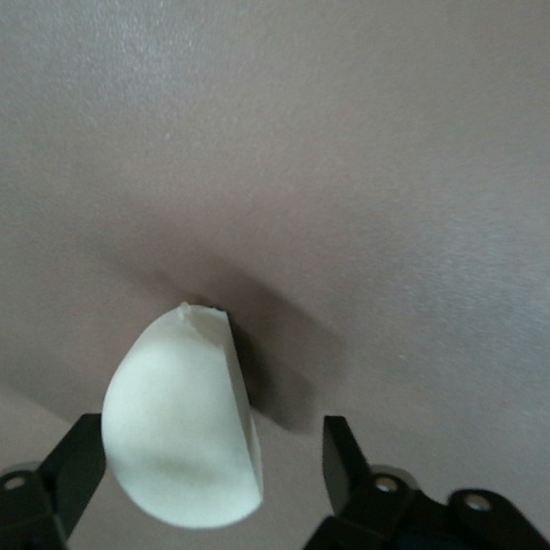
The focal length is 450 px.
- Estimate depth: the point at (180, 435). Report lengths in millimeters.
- Roughly 121 mm.
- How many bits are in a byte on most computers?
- Eight bits
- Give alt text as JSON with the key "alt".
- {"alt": "A white, rounded object with a flat side between two black gripper fingers, above a plain greyish-brown surface."}
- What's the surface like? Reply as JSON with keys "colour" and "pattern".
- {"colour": "greyish brown", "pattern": "plain"}
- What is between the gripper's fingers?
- A white, rounded object with one flat side is between the two black fingers.
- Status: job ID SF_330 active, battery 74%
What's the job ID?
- The job ID is SF_330.
